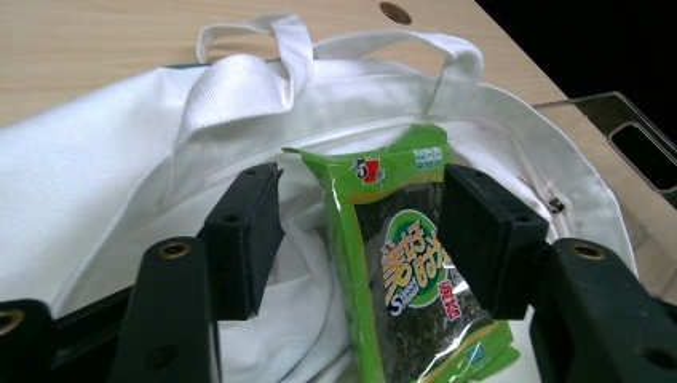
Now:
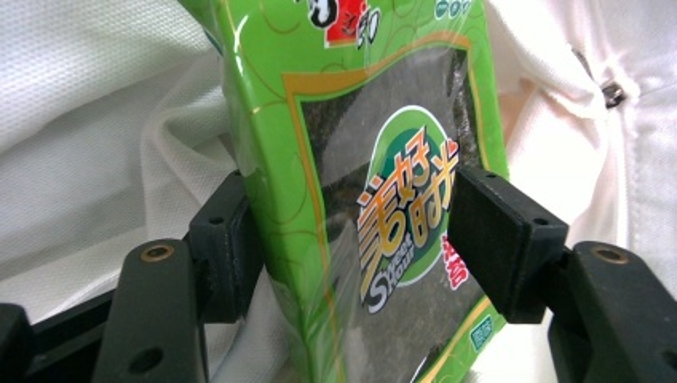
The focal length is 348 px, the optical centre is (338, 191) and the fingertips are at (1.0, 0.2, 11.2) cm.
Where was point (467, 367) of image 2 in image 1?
[465, 378]
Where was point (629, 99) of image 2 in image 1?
[567, 207]
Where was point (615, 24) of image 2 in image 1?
[544, 164]
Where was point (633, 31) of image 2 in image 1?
[554, 167]
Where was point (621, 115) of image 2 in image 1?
[566, 217]
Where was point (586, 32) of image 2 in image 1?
[530, 169]
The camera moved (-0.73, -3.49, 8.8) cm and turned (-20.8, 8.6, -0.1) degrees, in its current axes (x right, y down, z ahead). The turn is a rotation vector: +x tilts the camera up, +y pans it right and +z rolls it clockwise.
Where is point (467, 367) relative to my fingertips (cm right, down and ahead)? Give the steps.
Same point in image 1: (465, 378)
Lens distortion: small
Corrected for the turn = (465, 378) rotated by (20.8, -8.6, 0.1) degrees = (397, 233)
Parallax in y = 233 - 367 = -134 px
Pixels from centre = 233 - 191 = 42 px
Depth = (focal length · move down - pixels from centre · move ahead) / parallax = (348 · (-3.49) - 42 · 8.8) / (-134) = (-1214.52 - 369.6) / (-134) = -1584.12 / (-134) = 11.8 cm
Right of the camera = (x - centre x) · depth / focal length = (467 - 338) · 11.8 / 348 = 4.4 cm
Down from the camera = (y - centre y) · depth / focal length = (367 - 191) · 11.8 / 348 = 6.0 cm
From the fingertips = (right, down, depth) - fingertips = (4.4, 6.0, 11.8) - (1.0, 0.2, 11.2) = (3.4, 5.8, 0.6) cm
Would closing now pinch that exact spot? no
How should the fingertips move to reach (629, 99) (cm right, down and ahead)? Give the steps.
Same point in image 1: (567, 207)
Lens distortion: small
Corrected for the turn = (567, 207) rotated by (20.8, -8.6, 0.1) degrees = (507, 81)
Parallax in x = 507 - 629 = -122 px
Pixels from centre = 507 - 338 = 169 px
Depth = (focal length · move right - pixels from centre · move ahead) / parallax = (348 · (-0.73) - 169 · 8.8) / (-122) = (-254.04 - 1487.2) / (-122) = -1741.24 / (-122) = 14.3 cm
Right of the camera = (x - centre x) · depth / focal length = (629 - 338) · 14.3 / 348 = 12.0 cm
Down from the camera = (y - centre y) · depth / focal length = (99 - 191) · 14.3 / 348 = -3.8 cm
From the fingertips = (right, down, depth) - fingertips = (12.0, -3.8, 14.3) - (1.0, 0.2, 11.2) = (11.0, -4.0, 3.1) cm
Would closing now pinch that exact spot? no
